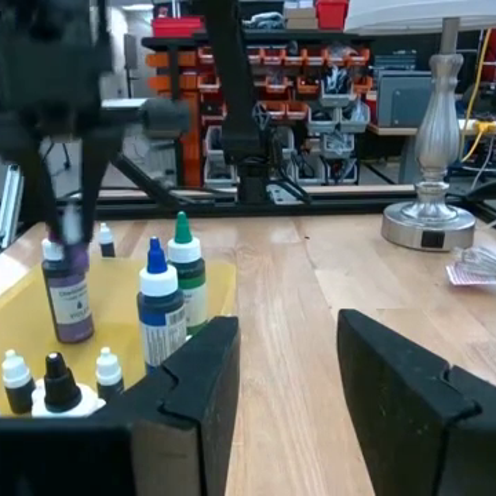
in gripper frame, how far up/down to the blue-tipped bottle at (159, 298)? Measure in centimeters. down by 8.6 centimetres
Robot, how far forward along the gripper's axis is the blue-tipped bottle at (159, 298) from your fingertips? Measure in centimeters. approx. 18.5 centimetres
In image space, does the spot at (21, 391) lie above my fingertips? no
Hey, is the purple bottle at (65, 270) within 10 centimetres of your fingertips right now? no
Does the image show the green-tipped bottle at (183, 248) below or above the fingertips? above
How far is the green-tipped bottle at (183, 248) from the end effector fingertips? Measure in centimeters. approx. 26.2 centimetres
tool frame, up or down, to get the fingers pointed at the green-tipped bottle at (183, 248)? down
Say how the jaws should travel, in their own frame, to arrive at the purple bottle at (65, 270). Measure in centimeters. left by 16.4 centimetres, down by 9.3 centimetres, forward by 25.0 centimetres
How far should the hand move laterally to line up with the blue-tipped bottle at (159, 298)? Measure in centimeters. left by 7.2 centimetres
